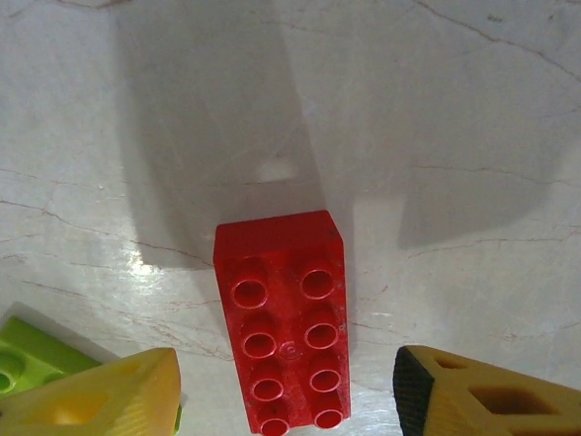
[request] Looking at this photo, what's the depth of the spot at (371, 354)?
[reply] 13.5 cm.
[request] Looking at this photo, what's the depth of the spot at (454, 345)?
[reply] 13.8 cm.
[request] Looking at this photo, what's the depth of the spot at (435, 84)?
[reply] 9.9 cm.
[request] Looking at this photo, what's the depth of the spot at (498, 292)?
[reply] 13.0 cm.
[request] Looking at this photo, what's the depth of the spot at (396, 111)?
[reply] 10.1 cm.
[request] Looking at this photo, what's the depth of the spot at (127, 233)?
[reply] 10.6 cm.
